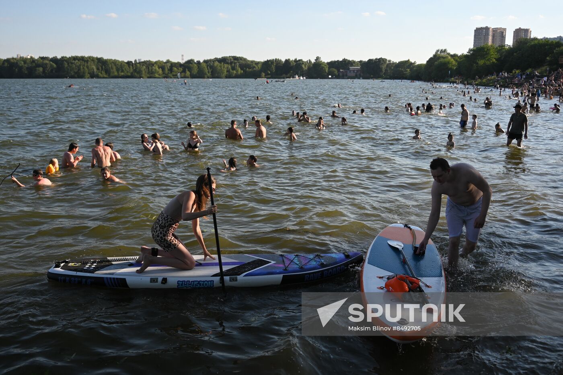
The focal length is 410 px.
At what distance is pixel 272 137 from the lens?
69.5 ft

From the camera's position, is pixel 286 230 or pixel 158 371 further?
pixel 286 230

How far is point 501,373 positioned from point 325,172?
33.3 feet

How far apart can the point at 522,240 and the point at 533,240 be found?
7.9 inches

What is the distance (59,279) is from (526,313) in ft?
23.0

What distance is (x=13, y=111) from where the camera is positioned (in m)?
32.8

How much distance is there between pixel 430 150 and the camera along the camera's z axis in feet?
58.2

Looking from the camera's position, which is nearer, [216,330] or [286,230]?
[216,330]

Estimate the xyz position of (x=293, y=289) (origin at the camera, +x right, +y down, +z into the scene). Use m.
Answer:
(0.19, 1.62, 6.54)

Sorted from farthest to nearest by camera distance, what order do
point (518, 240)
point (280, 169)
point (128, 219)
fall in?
point (280, 169) → point (128, 219) → point (518, 240)

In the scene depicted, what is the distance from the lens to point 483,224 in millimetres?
5844

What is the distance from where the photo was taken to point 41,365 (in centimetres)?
472

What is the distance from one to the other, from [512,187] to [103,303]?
11.1 m

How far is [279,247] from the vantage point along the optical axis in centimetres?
805

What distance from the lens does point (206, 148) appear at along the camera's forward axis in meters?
18.2

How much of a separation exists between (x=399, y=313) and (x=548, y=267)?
3.67 metres

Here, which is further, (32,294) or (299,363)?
(32,294)

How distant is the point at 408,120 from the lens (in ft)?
94.4

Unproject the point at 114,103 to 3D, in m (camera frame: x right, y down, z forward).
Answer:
(-17.16, -8.63, 42.06)

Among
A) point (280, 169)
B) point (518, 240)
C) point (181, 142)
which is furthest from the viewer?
point (181, 142)

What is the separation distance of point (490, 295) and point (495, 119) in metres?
25.7

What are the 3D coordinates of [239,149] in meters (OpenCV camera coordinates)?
(-1.87, -1.68, 18.03)

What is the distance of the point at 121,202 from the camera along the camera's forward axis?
1079 centimetres
